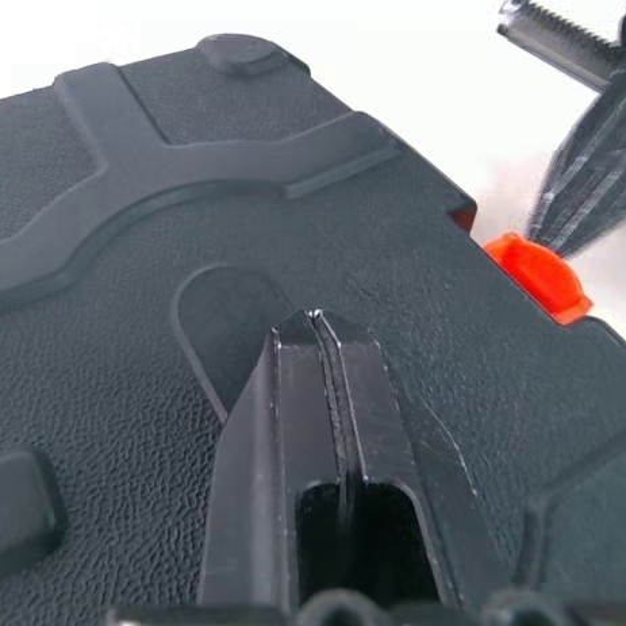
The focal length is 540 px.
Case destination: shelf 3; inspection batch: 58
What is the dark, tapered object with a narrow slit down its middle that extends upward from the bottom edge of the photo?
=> A pair of gripper jaws
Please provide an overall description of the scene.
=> A large, dark case with a textured surface and raised moulded ridges fills most of the view against a pale, bright background. Black gripper jaws extend over it from the bottom edge, and another dark, tapered tool reaches in from the right. The tip of that second tool is next to a bright orange-red part on the edge of the case.
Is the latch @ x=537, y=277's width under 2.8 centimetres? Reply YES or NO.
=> YES.
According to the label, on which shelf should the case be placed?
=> The case should be placed on shelf 3.
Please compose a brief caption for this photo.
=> Two dark robotic grippers work at a textured case with a bright latch.
